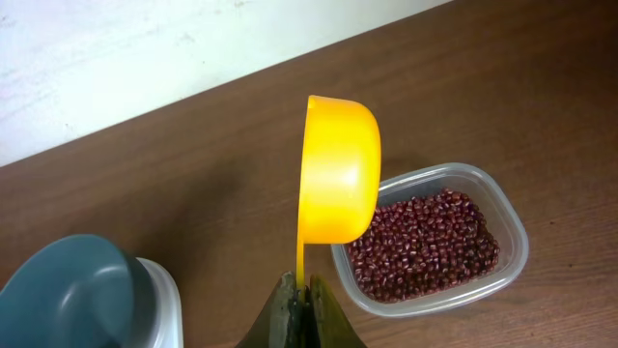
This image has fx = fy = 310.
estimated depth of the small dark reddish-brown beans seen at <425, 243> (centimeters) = 30.2
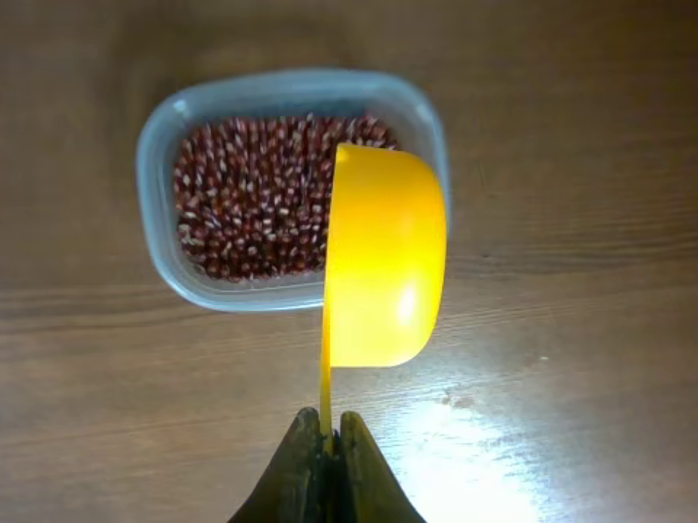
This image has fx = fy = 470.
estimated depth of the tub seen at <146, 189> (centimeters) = 23.2
